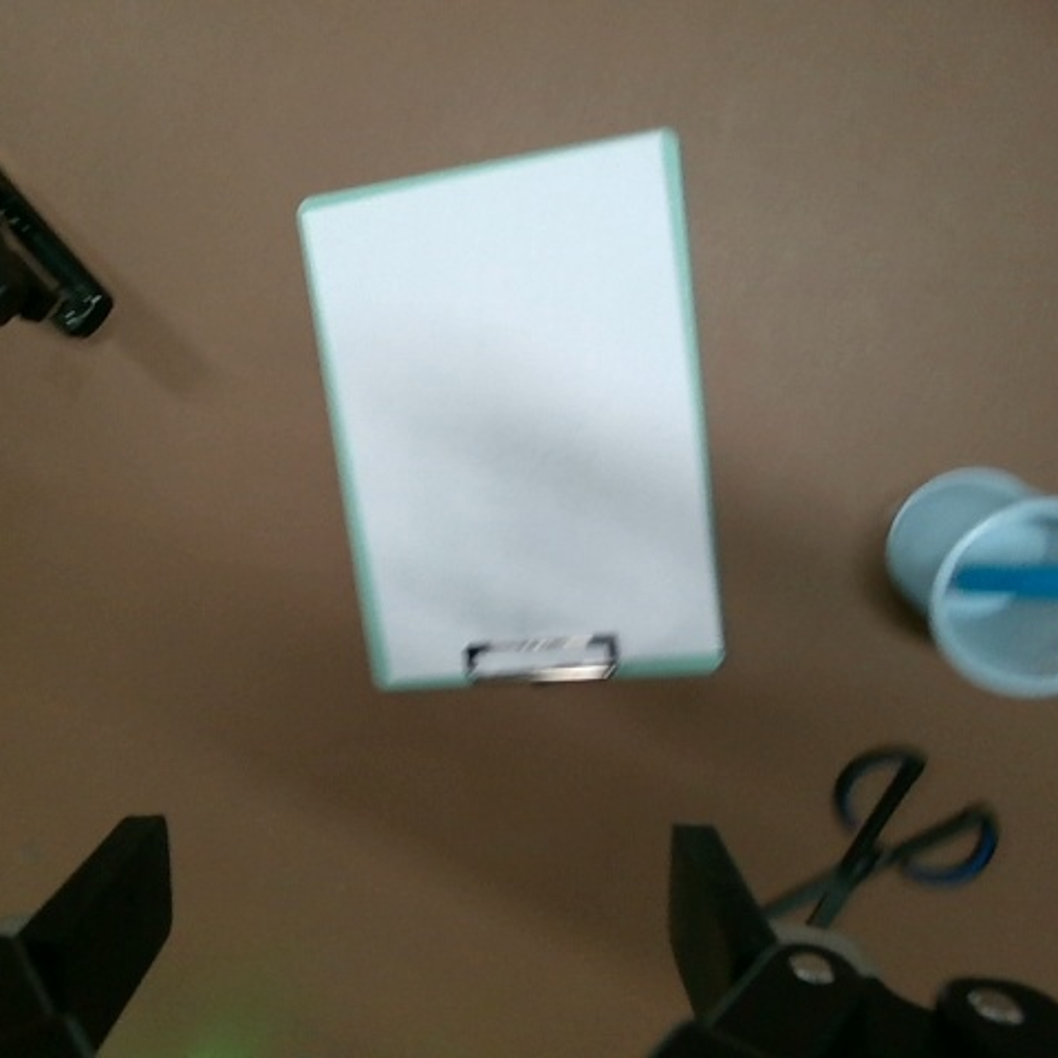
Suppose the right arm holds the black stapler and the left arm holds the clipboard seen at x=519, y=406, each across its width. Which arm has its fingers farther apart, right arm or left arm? left arm
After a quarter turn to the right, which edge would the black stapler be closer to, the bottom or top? top
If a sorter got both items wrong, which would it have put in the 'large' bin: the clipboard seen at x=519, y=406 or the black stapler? the black stapler
